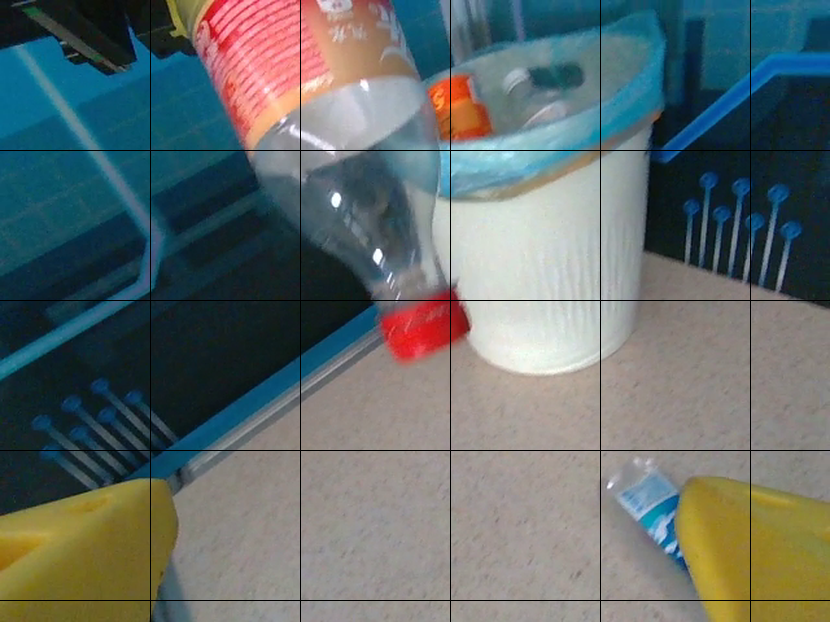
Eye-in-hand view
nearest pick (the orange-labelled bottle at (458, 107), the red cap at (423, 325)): The red cap
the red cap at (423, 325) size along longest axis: 1 inch
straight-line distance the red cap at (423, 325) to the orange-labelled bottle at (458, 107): 14 inches
